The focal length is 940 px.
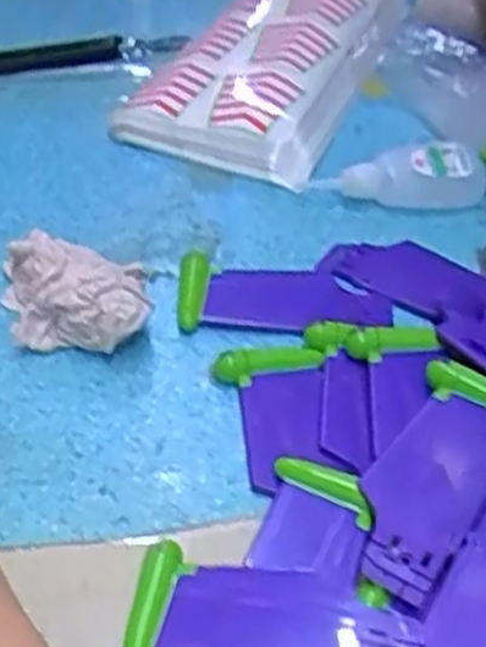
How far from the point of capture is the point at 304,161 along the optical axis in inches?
18.16

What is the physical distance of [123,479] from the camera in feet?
1.10

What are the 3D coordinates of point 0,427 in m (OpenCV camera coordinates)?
(-0.091, 0.039, 0.348)

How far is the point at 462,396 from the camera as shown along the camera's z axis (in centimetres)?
33.5

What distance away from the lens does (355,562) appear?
30.0cm

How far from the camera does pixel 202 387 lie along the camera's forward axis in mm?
367

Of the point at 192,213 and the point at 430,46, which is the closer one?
the point at 192,213

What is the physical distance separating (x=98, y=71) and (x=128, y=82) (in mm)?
22

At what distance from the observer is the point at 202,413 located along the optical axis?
0.36 meters

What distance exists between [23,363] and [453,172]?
0.707 feet

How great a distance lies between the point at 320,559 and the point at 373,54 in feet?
1.00

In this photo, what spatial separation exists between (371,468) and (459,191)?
0.571 ft

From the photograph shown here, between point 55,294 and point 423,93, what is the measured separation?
0.794 ft

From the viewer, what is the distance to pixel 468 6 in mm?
535

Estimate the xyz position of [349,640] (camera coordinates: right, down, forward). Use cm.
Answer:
(3.2, 9.6, 27.8)

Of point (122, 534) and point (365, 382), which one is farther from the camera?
point (365, 382)

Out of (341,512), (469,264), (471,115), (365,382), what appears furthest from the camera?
(471,115)

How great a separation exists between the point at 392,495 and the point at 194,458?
0.07 meters

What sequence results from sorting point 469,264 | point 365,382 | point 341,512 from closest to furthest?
point 341,512 < point 365,382 < point 469,264

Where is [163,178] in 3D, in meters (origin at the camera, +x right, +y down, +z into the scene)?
(-0.040, -0.071, 0.471)

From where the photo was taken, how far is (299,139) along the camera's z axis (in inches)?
18.12

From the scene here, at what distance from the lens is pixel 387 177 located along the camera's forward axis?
1.474 ft

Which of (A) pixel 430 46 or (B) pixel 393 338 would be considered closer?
(B) pixel 393 338
